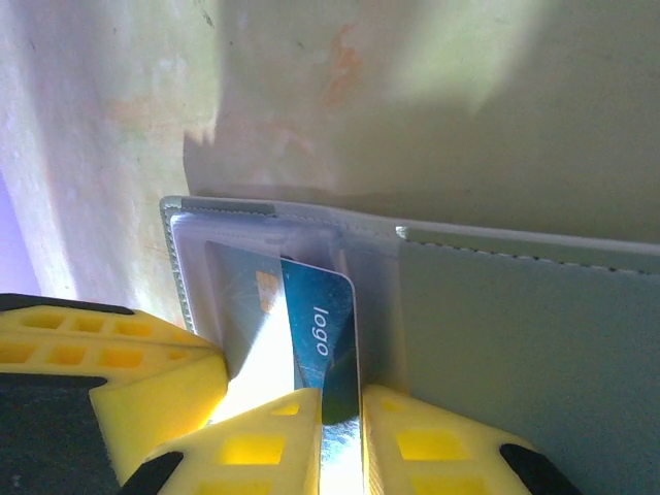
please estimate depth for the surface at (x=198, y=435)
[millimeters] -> The surface at (x=198, y=435) is at a depth of 69 millimeters.
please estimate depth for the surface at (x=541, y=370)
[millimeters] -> The surface at (x=541, y=370) is at a depth of 63 millimeters.
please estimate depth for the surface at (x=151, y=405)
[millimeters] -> The surface at (x=151, y=405) is at a depth of 98 millimeters.
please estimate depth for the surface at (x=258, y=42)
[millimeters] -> The surface at (x=258, y=42) is at a depth of 93 millimeters.
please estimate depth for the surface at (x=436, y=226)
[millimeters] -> The surface at (x=436, y=226) is at a depth of 72 millimeters.
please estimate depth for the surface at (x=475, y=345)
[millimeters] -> The surface at (x=475, y=345) is at a depth of 70 millimeters.
